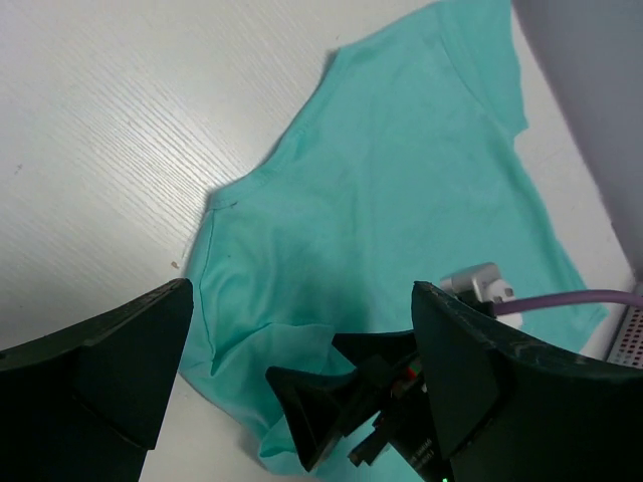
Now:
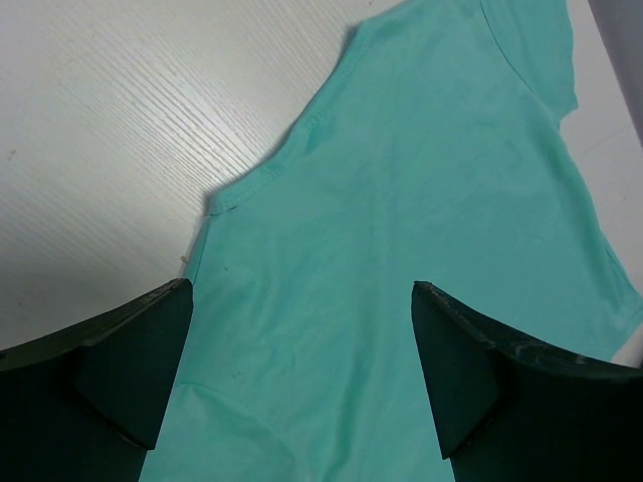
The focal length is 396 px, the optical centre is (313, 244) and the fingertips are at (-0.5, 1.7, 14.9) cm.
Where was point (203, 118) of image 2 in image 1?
[191, 137]
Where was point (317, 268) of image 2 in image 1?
[308, 261]
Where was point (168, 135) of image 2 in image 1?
[160, 151]
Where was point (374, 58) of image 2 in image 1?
[352, 79]
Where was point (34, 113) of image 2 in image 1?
[39, 132]
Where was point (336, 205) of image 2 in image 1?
[322, 205]
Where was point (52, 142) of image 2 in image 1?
[55, 157]
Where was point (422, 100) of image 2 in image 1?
[394, 117]
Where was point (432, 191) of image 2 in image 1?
[406, 197]
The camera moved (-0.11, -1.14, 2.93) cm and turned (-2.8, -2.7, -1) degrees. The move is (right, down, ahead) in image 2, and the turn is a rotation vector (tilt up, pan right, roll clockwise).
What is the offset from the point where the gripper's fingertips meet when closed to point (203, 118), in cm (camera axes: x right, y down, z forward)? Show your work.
Match in image 1: (191, 137)
Lens distortion: small
Without the rotation = (191, 137) rotated by (2.8, 2.7, 1) degrees = (212, 116)
Parallax in x = 212 - 203 = 9 px, too small to triangulate
Depth ≈ 26.6 cm
Right of the camera = (x - centre x) · depth / focal length = (203 - 313) · 26.6 / 396 = -7.4 cm
Down from the camera = (y - centre y) · depth / focal length = (118 - 244) · 26.6 / 396 = -8.5 cm
From the fingertips = (right, down, depth) - fingertips = (-7.4, -8.5, 26.6) - (-0.5, 1.7, 14.9) = (-6.9, -10.2, 11.7) cm
Between the fingers? no
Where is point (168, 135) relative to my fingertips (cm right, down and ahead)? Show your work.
Match in image 1: (160, 151)
Lens distortion: small
Without the rotation = (160, 151) rotated by (2.8, 2.7, 1) degrees = (181, 130)
Parallax in x = 181 - 168 = 13 px
Pixels from centre = 181 - 313 = -132 px
Depth = (focal length · move right - pixels from centre · move ahead) / parallax = (396 · (-0.11) - (-132) · 2.93) / 13 = (-43.56 - (-386.76)) / 13 = 343.2 / 13 = 26.4 cm
Right of the camera ≈ -9.8 cm
Down from the camera ≈ -7.4 cm
From the fingertips = (right, down, depth) - fingertips = (-9.8, -7.4, 26.4) - (-0.5, 1.7, 14.9) = (-9.3, -9.1, 11.5) cm
Between the fingers? no
